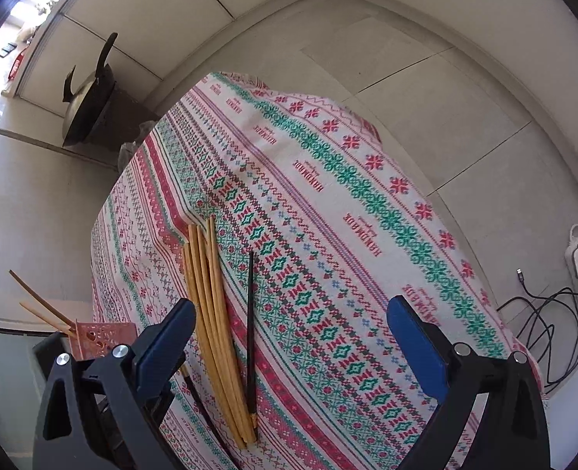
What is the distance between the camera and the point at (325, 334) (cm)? 17.4 centimeters
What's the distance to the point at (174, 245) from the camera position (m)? 0.262 meters
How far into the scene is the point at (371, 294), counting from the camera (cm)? 16.4 centimeters
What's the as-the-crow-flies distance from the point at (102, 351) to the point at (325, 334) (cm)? 28.4 centimeters
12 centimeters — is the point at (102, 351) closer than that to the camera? no
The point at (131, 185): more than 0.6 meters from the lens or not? no
